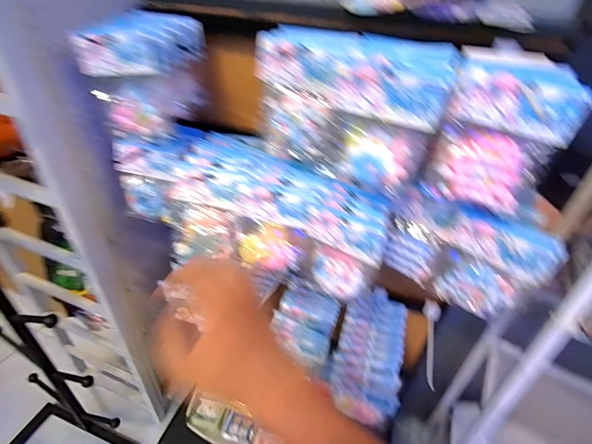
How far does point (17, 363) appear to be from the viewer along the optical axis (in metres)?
1.249

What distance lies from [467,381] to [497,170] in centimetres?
74.9

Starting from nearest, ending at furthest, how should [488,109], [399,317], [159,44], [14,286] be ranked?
[488,109] < [159,44] < [399,317] < [14,286]

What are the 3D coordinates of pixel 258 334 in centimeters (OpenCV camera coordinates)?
(-3.4, 10.0, 29.4)

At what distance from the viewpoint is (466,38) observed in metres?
0.443

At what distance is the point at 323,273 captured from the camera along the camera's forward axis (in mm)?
538

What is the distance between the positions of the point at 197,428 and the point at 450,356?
0.848 meters

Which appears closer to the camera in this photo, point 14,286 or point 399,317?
point 399,317

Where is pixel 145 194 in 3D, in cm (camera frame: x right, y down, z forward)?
(-29.2, -5.4, 64.2)

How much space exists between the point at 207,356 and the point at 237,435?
862mm

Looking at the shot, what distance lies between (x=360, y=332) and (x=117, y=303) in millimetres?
562

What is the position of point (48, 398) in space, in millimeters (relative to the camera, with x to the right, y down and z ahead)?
(-895, 638, 1212)

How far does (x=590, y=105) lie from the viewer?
13.57 inches

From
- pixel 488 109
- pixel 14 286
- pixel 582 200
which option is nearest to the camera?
pixel 488 109

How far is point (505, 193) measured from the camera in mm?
408

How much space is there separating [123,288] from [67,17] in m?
0.549

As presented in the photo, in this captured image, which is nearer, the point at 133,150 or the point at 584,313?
the point at 584,313

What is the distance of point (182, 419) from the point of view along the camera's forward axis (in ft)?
3.448

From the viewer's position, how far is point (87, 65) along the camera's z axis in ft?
1.612

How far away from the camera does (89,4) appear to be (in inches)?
22.35

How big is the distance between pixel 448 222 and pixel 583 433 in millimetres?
818

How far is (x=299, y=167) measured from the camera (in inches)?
22.41

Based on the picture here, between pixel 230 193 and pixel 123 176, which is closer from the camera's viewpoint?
pixel 230 193
